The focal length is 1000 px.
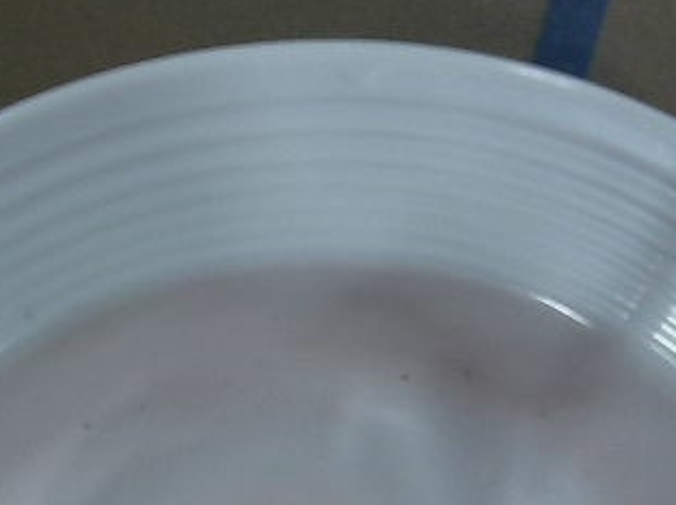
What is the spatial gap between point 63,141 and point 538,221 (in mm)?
66

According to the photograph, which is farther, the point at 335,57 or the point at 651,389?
the point at 651,389

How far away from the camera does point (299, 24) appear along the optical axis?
0.17 metres

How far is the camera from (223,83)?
130 mm

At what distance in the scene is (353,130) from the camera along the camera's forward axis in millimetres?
135

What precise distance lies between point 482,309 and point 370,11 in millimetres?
54

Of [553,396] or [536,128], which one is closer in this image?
[536,128]

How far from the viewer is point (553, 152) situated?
139 mm

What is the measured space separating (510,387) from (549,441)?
12 mm

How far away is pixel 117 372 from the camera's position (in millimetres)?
149

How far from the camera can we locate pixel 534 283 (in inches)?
5.79

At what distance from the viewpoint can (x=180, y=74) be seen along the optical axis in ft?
0.42

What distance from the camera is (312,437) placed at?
0.535 ft

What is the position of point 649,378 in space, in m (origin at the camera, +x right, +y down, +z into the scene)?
(0.045, 0.019, 0.153)

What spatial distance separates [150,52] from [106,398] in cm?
5.7

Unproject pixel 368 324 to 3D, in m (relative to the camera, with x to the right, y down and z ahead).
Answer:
(0.005, 0.011, 0.155)

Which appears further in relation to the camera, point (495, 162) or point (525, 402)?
point (525, 402)

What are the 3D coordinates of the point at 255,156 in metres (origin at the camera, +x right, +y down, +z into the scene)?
(-0.011, -0.013, 0.135)

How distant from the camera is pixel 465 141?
0.451 ft

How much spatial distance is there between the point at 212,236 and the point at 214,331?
18 millimetres
